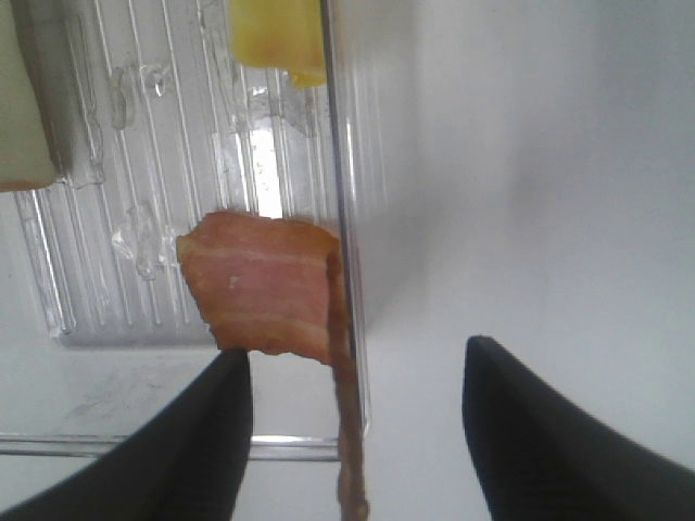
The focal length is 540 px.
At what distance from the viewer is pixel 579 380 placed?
0.601 ft

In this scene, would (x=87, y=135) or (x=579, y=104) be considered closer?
(x=579, y=104)

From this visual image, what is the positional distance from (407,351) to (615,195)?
0.08 metres

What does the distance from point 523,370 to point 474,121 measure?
0.294 ft

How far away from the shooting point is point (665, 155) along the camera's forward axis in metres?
0.16

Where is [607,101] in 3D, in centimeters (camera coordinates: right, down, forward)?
(7.6, -4.1, 16.0)

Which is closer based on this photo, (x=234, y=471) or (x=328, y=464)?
(x=234, y=471)

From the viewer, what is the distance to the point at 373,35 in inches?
6.45

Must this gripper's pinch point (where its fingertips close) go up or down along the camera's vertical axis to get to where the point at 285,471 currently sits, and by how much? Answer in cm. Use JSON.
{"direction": "down", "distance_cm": 5.7}

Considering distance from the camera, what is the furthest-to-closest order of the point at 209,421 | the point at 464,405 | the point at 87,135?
the point at 87,135 → the point at 464,405 → the point at 209,421

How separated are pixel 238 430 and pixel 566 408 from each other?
0.06 meters

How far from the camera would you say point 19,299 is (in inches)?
8.14

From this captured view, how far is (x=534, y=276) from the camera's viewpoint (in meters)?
0.18

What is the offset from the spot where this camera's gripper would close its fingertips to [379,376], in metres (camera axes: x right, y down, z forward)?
(0.011, 0.017, 0.073)

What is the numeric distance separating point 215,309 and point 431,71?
10.7cm

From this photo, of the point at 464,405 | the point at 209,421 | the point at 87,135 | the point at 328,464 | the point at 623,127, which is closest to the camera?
the point at 209,421

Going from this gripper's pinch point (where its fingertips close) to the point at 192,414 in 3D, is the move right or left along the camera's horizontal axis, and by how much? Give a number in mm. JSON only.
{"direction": "left", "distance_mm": 25}

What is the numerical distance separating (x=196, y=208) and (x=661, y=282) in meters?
0.15

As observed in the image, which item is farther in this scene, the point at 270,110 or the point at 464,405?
the point at 270,110

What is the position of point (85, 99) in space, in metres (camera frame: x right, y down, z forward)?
(-0.087, -0.047, 0.182)

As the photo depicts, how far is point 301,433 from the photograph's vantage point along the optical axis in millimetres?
204

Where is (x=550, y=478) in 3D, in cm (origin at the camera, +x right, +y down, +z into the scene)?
(2.8, 3.3, 7.6)

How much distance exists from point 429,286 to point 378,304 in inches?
0.73

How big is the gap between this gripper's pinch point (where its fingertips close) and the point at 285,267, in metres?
0.07

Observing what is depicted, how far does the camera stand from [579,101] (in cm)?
16.1

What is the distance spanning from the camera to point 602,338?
17.8cm

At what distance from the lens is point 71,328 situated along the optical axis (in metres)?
0.21
